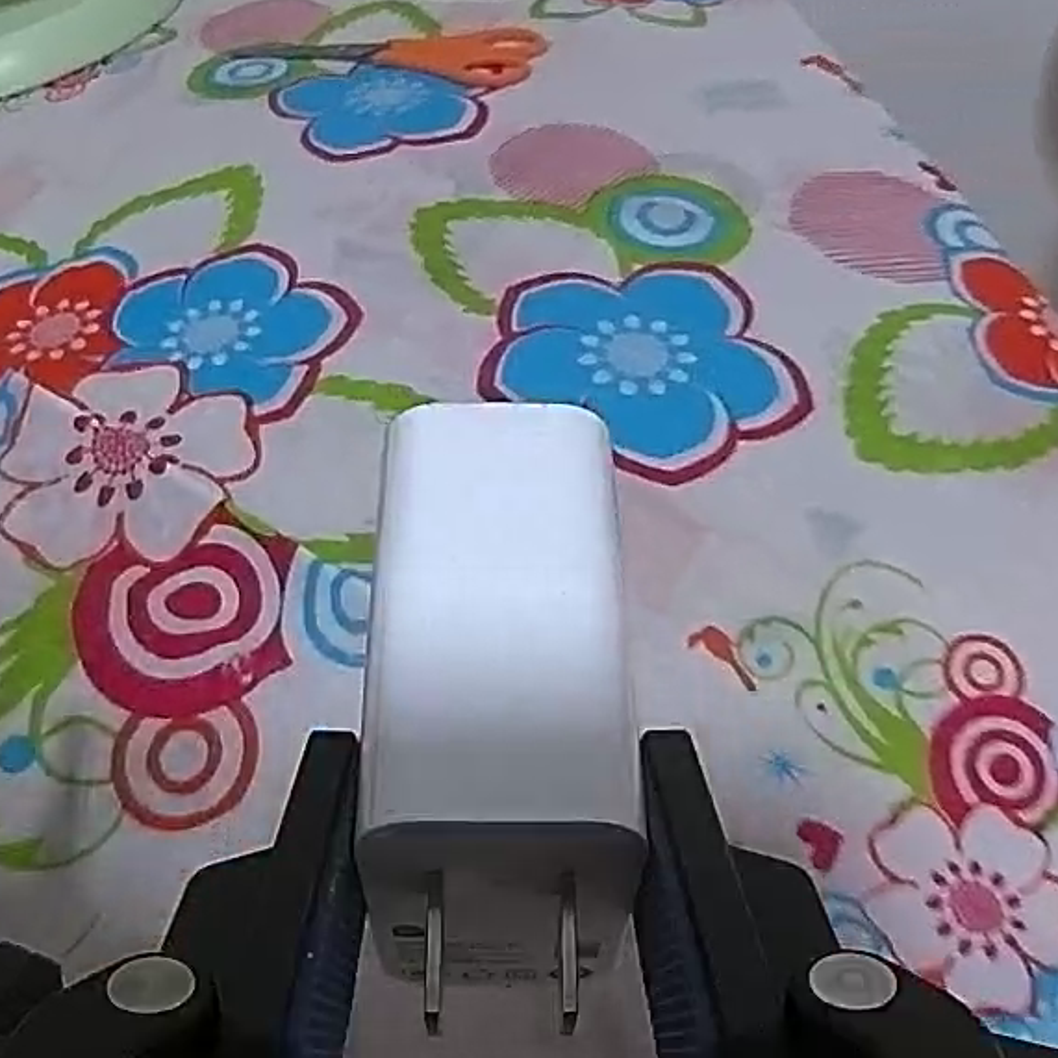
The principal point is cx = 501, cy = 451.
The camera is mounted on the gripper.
Input: Estimate the offset from the camera to the white charger in mm, expressed along x right, y down, z forward.
Output: (0, 16, 114)
